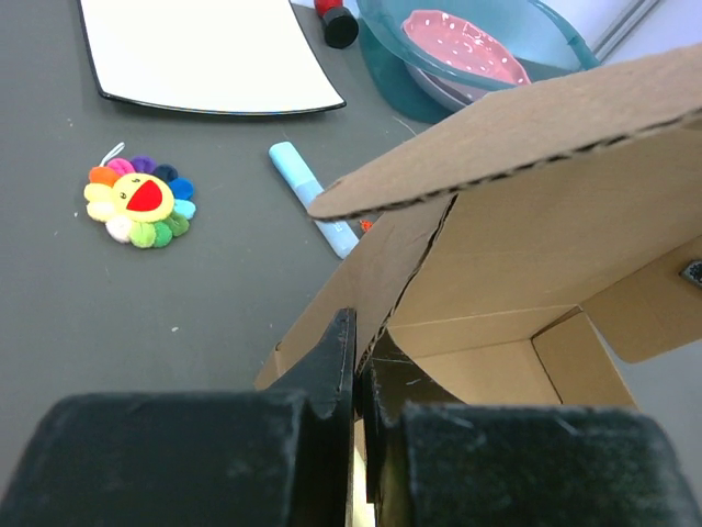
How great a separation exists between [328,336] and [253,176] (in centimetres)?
27.7

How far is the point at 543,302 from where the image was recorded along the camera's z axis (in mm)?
300

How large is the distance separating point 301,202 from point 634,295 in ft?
0.870

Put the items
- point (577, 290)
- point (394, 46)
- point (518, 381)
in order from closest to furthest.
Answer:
point (577, 290) < point (518, 381) < point (394, 46)

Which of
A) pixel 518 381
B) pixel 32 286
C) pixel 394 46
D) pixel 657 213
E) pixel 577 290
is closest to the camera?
pixel 657 213

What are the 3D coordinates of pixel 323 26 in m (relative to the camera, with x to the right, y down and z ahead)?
(-0.040, -0.282, 0.506)

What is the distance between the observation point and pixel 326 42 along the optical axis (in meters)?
0.507

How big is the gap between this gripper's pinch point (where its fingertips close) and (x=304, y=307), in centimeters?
17.6

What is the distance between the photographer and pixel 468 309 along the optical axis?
268 millimetres

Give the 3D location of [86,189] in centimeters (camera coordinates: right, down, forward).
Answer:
(-17.9, -5.0, 28.2)

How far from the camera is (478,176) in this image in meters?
0.064

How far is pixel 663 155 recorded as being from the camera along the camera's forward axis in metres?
0.173

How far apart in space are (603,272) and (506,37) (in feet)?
1.687

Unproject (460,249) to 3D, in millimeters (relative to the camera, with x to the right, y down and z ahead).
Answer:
(48, -7, 198)

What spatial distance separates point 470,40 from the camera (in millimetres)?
603

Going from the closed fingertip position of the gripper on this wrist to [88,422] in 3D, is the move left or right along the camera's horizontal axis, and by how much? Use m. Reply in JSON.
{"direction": "left", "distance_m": 0.022}

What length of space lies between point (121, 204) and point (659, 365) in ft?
1.712

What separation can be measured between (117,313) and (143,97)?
178 mm

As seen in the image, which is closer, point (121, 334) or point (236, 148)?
point (121, 334)

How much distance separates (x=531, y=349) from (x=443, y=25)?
0.461 meters

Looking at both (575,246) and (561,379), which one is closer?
(575,246)

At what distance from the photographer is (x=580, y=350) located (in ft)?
1.114

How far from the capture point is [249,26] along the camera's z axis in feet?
1.452

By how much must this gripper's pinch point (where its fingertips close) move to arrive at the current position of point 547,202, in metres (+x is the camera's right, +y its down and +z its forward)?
(0.080, -0.045, 0.031)

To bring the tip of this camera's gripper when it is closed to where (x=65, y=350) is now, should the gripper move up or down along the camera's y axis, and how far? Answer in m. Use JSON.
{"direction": "down", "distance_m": 0.031}

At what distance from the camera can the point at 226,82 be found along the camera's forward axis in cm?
38.9

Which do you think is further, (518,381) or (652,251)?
(518,381)
